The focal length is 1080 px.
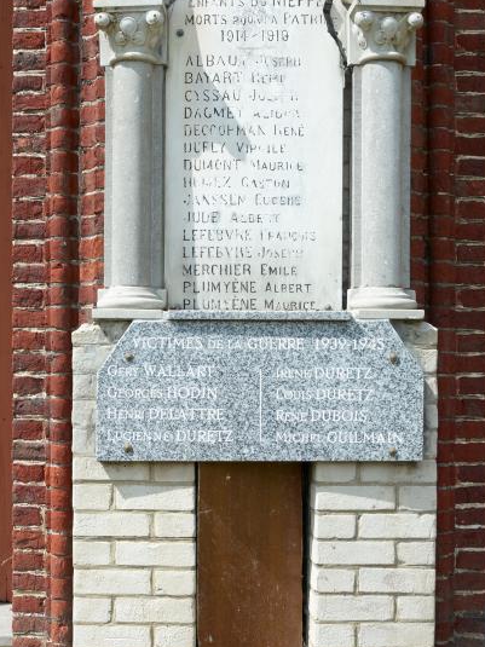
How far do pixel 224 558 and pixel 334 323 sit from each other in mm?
850

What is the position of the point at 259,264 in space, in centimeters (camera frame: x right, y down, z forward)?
(6, -19, 353)

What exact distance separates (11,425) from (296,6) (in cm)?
215

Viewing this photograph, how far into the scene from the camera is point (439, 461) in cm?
393

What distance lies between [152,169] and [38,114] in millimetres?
731

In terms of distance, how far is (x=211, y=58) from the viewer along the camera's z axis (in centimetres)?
350

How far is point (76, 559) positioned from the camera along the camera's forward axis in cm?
354

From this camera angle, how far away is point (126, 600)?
11.6ft

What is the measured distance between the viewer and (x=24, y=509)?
13.1 feet

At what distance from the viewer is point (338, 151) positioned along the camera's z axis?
3.51 meters

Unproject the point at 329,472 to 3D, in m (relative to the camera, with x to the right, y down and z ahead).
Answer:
(0.28, 0.48, 3.52)

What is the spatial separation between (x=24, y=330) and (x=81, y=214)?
1.57ft

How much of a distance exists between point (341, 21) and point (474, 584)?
6.83 ft

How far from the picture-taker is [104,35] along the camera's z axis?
136 inches

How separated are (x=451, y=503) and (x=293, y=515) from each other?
2.27 ft

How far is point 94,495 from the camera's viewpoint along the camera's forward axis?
3.53m

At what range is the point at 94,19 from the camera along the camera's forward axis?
138 inches

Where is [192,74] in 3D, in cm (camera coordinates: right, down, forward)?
(-16, -81, 351)
